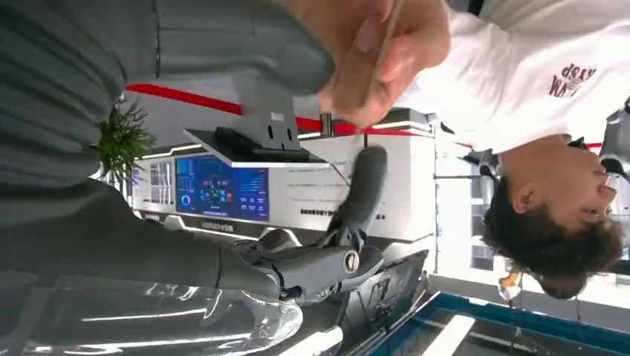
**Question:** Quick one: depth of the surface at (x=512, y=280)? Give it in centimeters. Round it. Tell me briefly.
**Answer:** The surface at (x=512, y=280) is at a depth of 155 centimeters.

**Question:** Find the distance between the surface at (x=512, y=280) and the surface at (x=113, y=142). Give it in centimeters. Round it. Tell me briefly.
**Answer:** Going straight from the surface at (x=512, y=280) to the surface at (x=113, y=142) covers 255 centimeters.

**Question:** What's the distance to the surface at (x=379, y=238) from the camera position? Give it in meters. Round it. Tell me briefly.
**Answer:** Relative to the camera, the surface at (x=379, y=238) sits at a depth of 5.03 meters.

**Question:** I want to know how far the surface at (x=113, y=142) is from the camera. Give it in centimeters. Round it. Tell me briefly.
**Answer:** The camera is separated from the surface at (x=113, y=142) by 220 centimeters.

